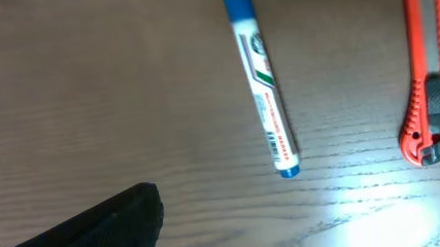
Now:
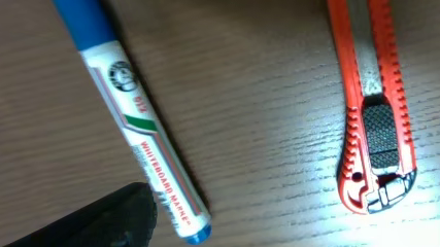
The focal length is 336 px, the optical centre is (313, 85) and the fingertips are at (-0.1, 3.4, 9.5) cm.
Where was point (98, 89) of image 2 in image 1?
[239, 50]
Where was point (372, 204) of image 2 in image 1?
[426, 157]
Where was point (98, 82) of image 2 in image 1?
[240, 46]
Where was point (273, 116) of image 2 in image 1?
[356, 85]
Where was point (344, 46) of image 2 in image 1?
[416, 34]
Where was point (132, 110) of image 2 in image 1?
[261, 68]
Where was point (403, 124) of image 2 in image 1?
out of view
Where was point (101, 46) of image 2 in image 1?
[246, 21]
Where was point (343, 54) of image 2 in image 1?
[414, 39]
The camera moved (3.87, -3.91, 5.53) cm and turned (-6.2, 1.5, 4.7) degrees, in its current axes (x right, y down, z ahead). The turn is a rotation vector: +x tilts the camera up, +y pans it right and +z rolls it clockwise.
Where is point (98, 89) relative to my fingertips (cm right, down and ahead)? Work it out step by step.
In image 1: (239, 50)
Lens distortion: small
Corrected for the turn = (239, 50) rotated by (6.2, -1.5, -4.7) degrees = (224, 19)
Disparity in x = 224 − 98 = 126 px
Pixels from centre = 224 − 313 = -89 px
Depth = (focal length × move right − pixels from centre × move ahead) / disparity = (336 × 3.87 − (-89) × 5.53) / 126 = (1300.32 − (-492.17)) / 126 = 1792.49 / 126 = 14.2 cm
Right of the camera = (x − centre x) × depth / focal length = (98 − 313) × 14.2 / 336 = -9.1 cm
Down from the camera = (y − centre y) × depth / focal length = (89 − 85) × 14.2 / 336 = 0.2 cm
Offset = (right, down, depth) − fingertips = (-9.1, 0.2, 14.2) − (-0.1, 3.4, 9.5) = (-9.0, -3.2, 4.7) cm
Between the fingers? no
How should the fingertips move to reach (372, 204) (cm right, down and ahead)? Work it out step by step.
In image 1: (426, 157)
Lens distortion: small
Corrected for the turn = (426, 157) rotated by (6.2, -1.5, -4.7) degrees = (419, 110)
Disparity in y = 110 − 204 = -94 px
Pixels from centre = 110 − 85 = 25 px
Depth = (focal length × move down − pixels from centre × move ahead) / disparity = (336 × (-3.91) − 25 × 5.53) / (-94) = (-1313.76 − 138.25) / (-94) = -1452.01 / (-94) = 15.4 cm
Right of the camera = (x − centre x) × depth / focal length = (372 − 313) × 15.4 / 336 = 2.7 cm
Down from the camera = (y − centre y) × depth / focal length = (204 − 85) × 15.4 / 336 = 5.5 cm
Offset = (right, down, depth) − fingertips = (2.7, 5.5, 15.4) − (-0.1, 3.4, 9.5) = (2.8, 2.1, 5.9) cm
Between the fingers? no
